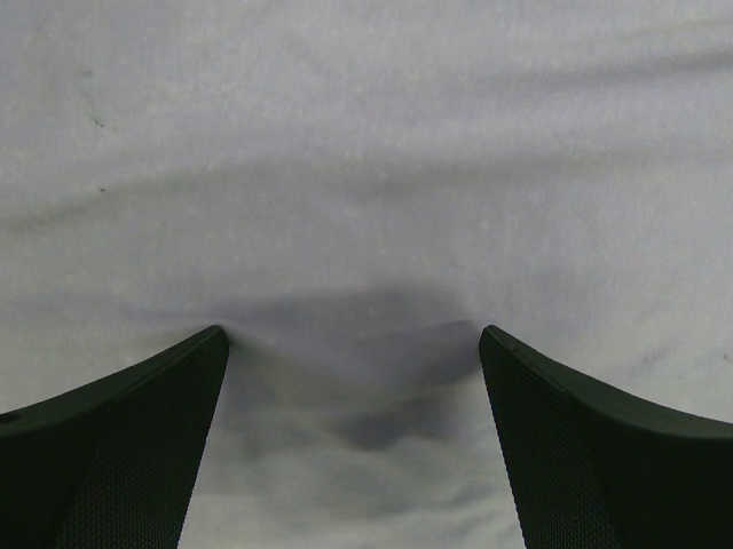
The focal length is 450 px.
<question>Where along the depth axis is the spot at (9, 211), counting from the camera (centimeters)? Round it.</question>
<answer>14</answer>
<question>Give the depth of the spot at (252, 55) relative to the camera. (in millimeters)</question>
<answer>142</answer>
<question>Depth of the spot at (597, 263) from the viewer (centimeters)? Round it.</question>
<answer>16</answer>
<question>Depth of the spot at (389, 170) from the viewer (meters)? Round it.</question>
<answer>0.15</answer>
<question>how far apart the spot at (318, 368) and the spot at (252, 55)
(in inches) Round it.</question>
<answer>4</answer>
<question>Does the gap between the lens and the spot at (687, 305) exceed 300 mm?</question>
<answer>no</answer>
